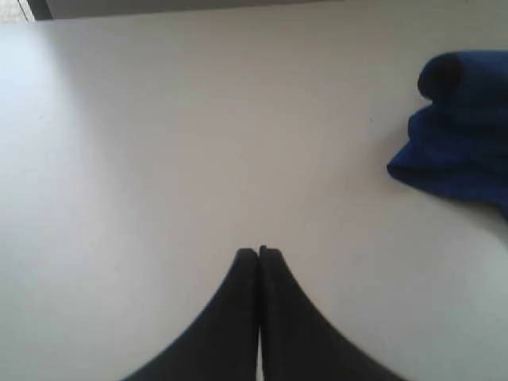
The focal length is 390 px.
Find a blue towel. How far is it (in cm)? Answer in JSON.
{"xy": [460, 126], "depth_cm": 32.7}
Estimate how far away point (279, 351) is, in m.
0.07
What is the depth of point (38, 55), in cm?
55.9
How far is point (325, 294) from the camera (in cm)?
24.7
